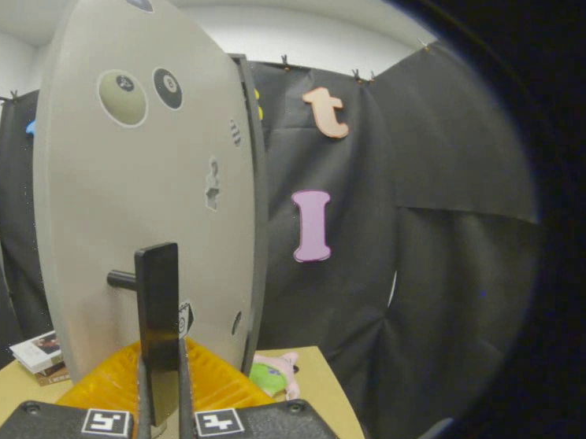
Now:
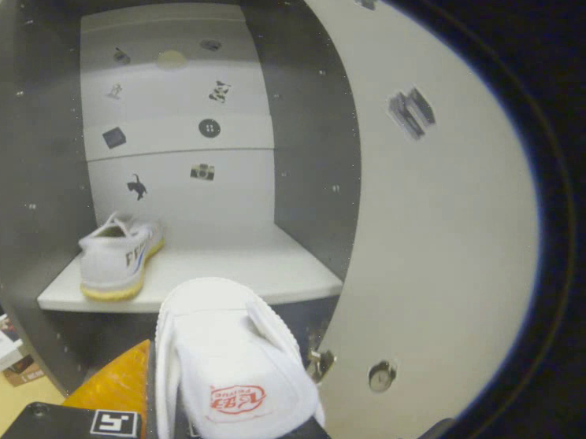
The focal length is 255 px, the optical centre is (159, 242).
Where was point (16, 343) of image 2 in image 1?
[52, 354]
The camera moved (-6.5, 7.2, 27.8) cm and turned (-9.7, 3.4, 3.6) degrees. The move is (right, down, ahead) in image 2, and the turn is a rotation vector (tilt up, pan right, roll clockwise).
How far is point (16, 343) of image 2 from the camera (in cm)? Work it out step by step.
Match in image 1: (52, 354)
Lens distortion: too large to triangulate
Estimated depth ≈ 43.2 cm
